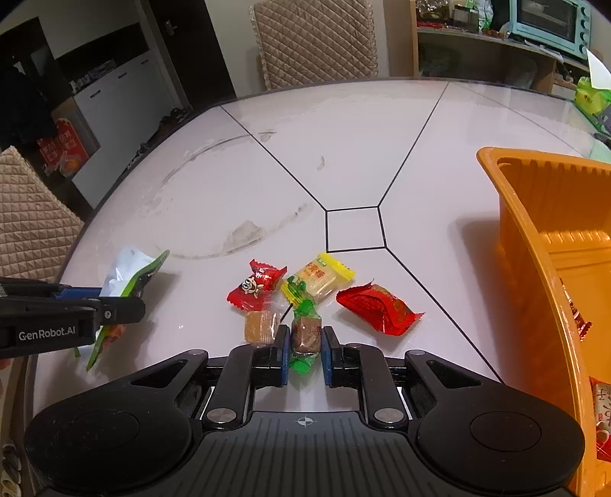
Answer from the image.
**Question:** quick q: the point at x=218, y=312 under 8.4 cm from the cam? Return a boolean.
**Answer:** false

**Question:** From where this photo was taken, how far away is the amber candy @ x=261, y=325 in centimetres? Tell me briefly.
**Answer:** Estimated at 17.0 cm.

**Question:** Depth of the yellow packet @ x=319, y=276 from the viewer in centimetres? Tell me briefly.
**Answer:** It's about 18.8 cm away.

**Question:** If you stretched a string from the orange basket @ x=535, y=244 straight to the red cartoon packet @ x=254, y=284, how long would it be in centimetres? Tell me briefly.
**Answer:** Close to 17.0 cm.

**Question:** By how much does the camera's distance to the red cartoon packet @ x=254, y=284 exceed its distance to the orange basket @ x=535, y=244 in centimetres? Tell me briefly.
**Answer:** The gap is 7.9 cm.

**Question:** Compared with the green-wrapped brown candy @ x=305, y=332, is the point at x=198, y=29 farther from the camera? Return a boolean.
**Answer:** true

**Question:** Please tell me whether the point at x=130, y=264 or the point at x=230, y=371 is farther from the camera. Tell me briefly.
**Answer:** It's the point at x=130, y=264.

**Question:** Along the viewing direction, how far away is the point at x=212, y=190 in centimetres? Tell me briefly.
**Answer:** It's 29.5 cm away.

